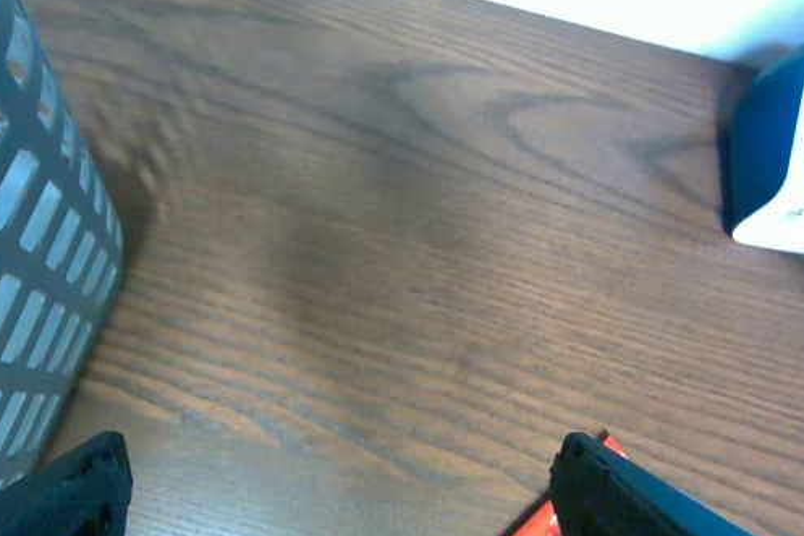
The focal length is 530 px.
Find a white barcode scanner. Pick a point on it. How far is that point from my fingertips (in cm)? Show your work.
Where the fingertips would meet: pixel (337, 459), depth ≈ 9.5 cm
White barcode scanner: pixel (793, 128), depth ≈ 31.2 cm
Forward = object depth - fingertip depth = 31.2 - 9.5 = 21.7 cm
Right of the fingertips ≈ 27.1 cm
Down from the fingertips ≈ -12.0 cm
Total distance = √(forward² + right² + down²) = √(21.7² + 27.1² + (-12.0)²) = 36.7 cm
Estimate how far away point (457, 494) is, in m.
0.299
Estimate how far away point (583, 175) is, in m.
0.369
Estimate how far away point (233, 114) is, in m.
0.358
